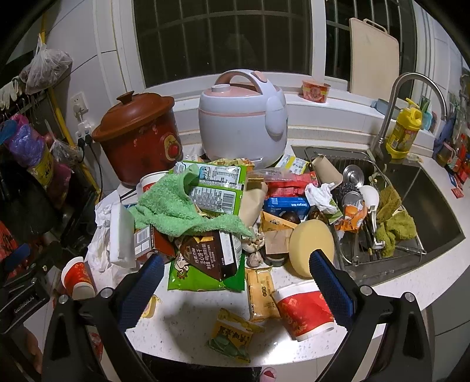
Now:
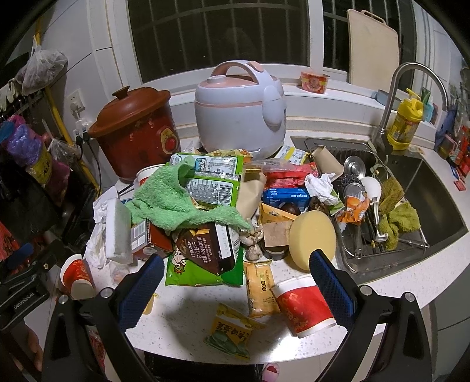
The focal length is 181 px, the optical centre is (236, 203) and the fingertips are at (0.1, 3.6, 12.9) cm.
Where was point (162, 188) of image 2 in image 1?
[167, 195]
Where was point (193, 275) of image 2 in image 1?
[195, 280]
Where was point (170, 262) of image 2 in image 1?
[173, 268]
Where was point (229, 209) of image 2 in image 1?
[233, 218]
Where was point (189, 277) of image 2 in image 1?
[191, 282]
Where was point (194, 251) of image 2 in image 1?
[197, 257]
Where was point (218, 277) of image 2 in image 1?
[220, 283]
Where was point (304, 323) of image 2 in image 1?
[303, 326]
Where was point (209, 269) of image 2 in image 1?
[211, 275]
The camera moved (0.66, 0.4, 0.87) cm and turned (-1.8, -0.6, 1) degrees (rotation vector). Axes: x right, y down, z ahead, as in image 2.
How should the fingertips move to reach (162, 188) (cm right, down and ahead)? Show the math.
Same point in image 1: (167, 195)
Lens distortion: small
Without the rotation = (167, 195) rotated by (1.8, 0.6, -1) degrees = (169, 191)
Disparity in x = 169 − 162 = 7 px, too small to triangulate
Depth by eye ≈ 23.3 cm
Right of the camera ≈ -10.1 cm
Down from the camera ≈ -2.2 cm
Offset = (right, down, depth) − fingertips = (-10.1, -2.2, 23.3) − (0.1, 3.6, 12.9) = (-10.2, -5.8, 10.4) cm
Between the fingers? no
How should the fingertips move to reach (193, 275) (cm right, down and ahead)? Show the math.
Same point in image 1: (195, 280)
Lens distortion: small
Without the rotation = (195, 280) rotated by (1.8, 0.6, -1) degrees = (199, 274)
Disparity in x = 199 − 193 = 6 px, too small to triangulate
Depth by eye ≈ 24.4 cm
Right of the camera ≈ -6.3 cm
Down from the camera ≈ 10.4 cm
Offset = (right, down, depth) − fingertips = (-6.3, 10.4, 24.4) − (0.1, 3.6, 12.9) = (-6.4, 6.8, 11.5) cm
Between the fingers? no
